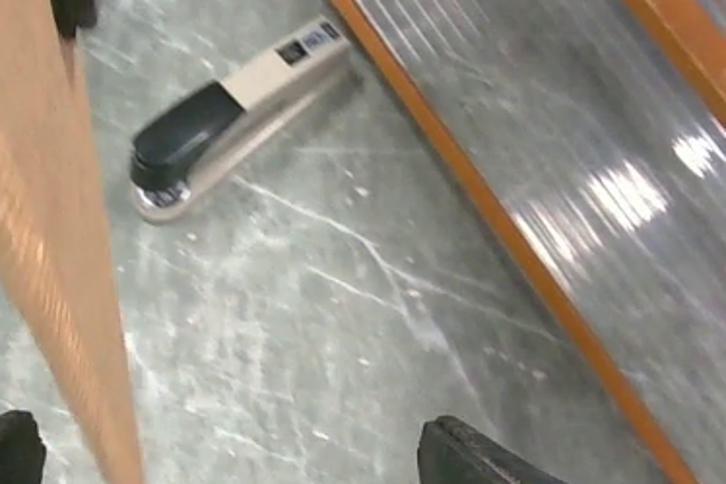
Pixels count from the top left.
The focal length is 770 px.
What distance along the pointing axis separates the jaws from the stapler at (212, 131)?
A. 90.7 centimeters
B. 47.7 centimeters
C. 25.1 centimeters
C
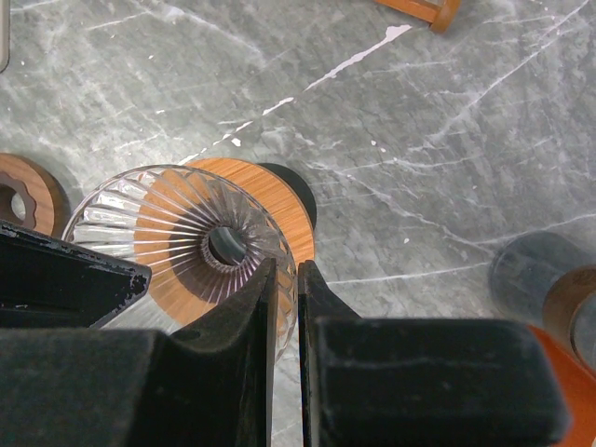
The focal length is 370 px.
What distance along the pointing axis separates the jaws from the round wooden collar at (23, 177)?
A. 28.3 centimeters
B. 15.2 centimeters
C. 8.2 centimeters
B
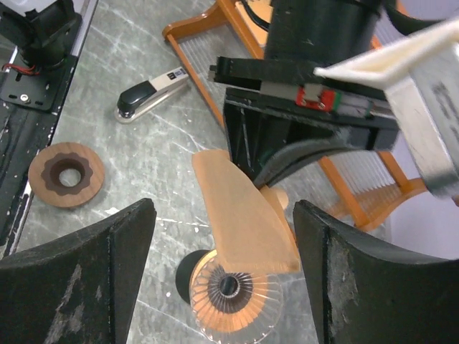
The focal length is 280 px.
What distance along the pointing axis separates the jaws from the filter at (237, 307)?
0.5 centimeters
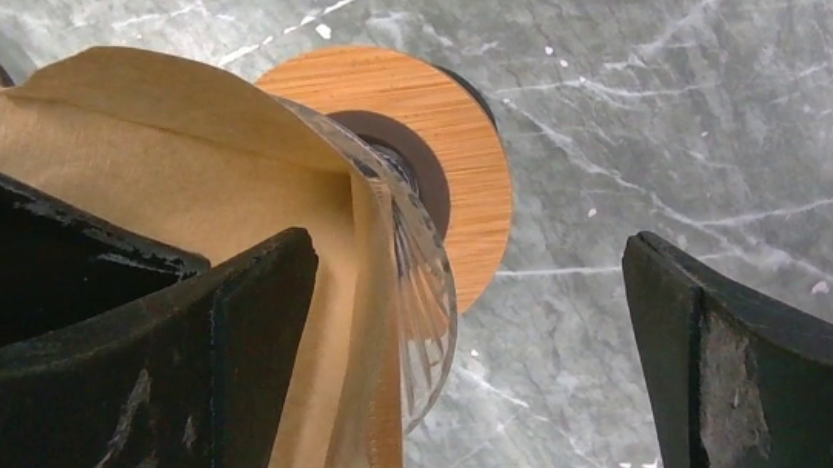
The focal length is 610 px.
What distance along the pointing axis separates the jaws from the round wooden collar at (342, 79)?
A. 5.8 centimeters
B. 12.3 centimeters
A
